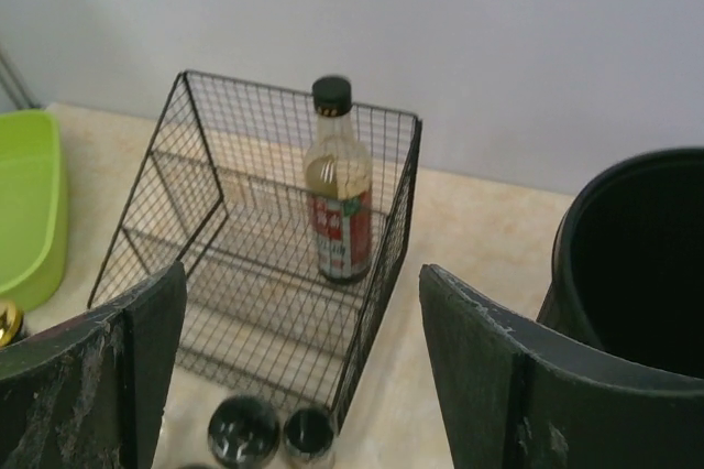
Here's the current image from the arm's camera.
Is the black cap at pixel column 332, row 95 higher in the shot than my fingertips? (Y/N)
Y.
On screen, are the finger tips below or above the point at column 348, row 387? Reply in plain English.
In the camera image, the finger tips are above the point at column 348, row 387.
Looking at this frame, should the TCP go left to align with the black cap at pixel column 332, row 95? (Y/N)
N
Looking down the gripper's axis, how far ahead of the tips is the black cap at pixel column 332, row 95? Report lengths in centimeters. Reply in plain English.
Approx. 22.1cm.
